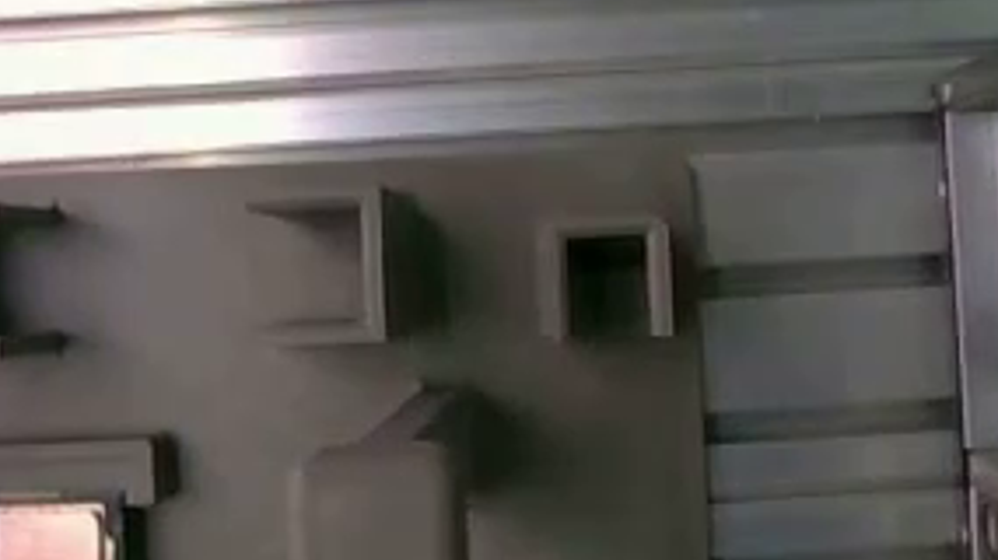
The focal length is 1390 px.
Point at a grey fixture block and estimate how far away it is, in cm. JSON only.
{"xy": [379, 530], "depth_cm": 23.3}
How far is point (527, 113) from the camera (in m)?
0.383
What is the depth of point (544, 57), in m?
0.384
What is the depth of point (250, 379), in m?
0.373
